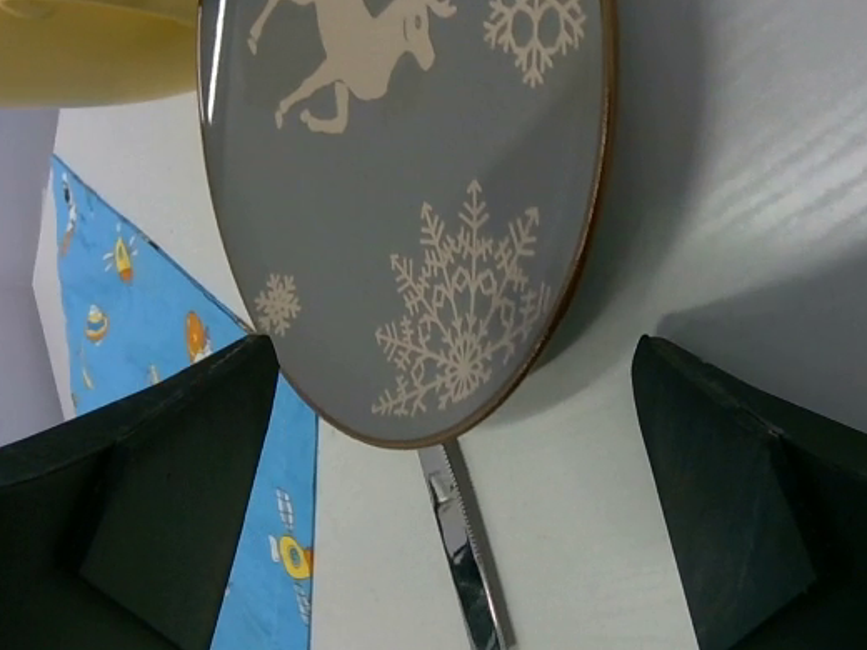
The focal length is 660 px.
[request] If someone accidentally deleted half the image and the mug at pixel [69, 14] survived, which half went, left or right?
[reply] right
[request] Cutting the print down the middle and keeping only the right piece, would you still have most of the mug?
[reply] no
